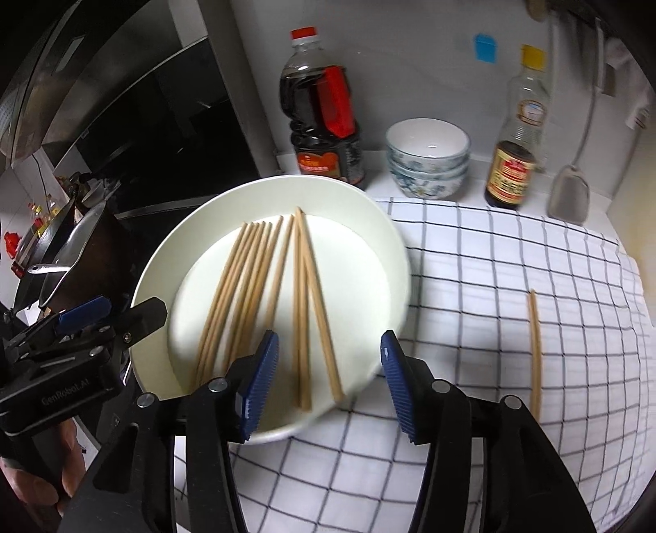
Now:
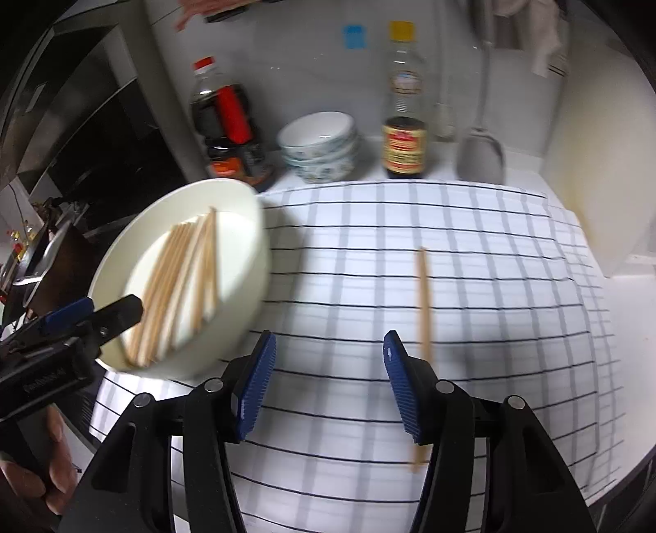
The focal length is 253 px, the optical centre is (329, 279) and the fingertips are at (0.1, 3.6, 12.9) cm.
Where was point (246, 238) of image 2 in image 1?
[341, 250]
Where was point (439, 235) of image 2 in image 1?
[542, 277]
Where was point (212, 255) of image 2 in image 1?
[309, 262]
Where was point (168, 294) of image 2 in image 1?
[238, 302]
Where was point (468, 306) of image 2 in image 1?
[564, 352]
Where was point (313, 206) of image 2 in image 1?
[422, 225]
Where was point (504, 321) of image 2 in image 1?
[587, 367]
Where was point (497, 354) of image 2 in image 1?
[581, 399]
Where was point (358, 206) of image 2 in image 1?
[468, 233]
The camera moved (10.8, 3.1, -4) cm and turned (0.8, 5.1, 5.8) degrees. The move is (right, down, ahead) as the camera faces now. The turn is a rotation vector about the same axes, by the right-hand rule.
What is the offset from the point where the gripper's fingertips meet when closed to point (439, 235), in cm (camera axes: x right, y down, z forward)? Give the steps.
Same point in image 1: (542, 277)
Lens distortion: too large to triangulate
Depth by eye ≈ 30.4 cm
Right of the camera ≈ 14.3 cm
Down from the camera ≈ -5.8 cm
From the fingertips = (right, down, depth) − fingertips = (14.3, -5.8, 30.4) − (0.1, 3.6, 12.9) = (14.2, -9.4, 17.5) cm
Between the fingers? no
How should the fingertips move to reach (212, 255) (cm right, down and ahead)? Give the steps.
Same point in image 1: (309, 262)
Lens distortion: too large to triangulate
Depth by eye ≈ 30.5 cm
Right of the camera ≈ -15.2 cm
Down from the camera ≈ -3.2 cm
From the fingertips = (right, down, depth) − fingertips = (-15.2, -3.2, 30.5) − (0.1, 3.6, 12.9) = (-15.3, -6.8, 17.6) cm
Between the fingers? no
